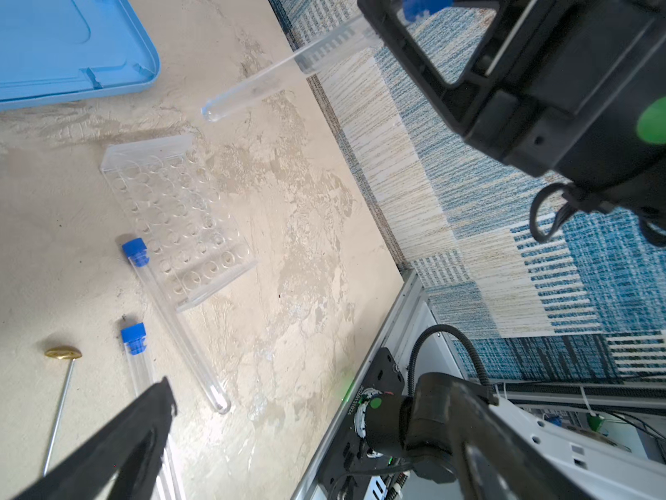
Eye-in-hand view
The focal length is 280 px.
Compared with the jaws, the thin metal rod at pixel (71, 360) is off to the left.
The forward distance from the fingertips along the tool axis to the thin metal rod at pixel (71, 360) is 7.9 centimeters.
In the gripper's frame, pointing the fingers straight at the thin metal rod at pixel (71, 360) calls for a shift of 16.2 centimeters to the left and 6.7 centimeters down.
